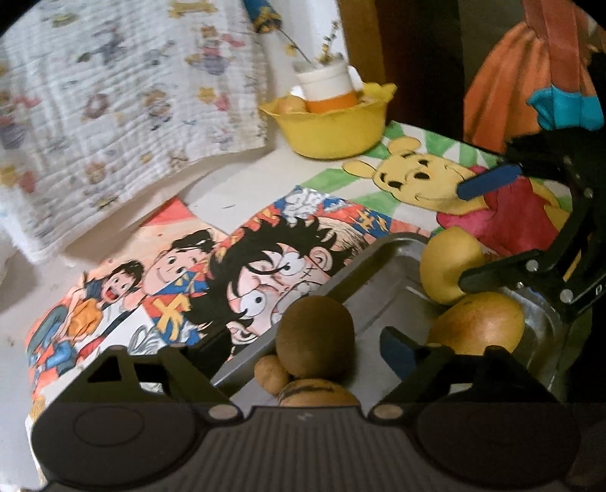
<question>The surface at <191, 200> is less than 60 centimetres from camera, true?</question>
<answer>Yes.</answer>
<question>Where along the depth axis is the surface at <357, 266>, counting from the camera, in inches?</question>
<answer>10.0 inches.</answer>
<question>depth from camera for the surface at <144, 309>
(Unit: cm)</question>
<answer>28.2 centimetres.</answer>
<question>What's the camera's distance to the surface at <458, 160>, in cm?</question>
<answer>37.4 centimetres.</answer>
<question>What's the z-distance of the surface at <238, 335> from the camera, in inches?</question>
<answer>9.7 inches.</answer>
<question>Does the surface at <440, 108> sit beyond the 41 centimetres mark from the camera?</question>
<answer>Yes.</answer>
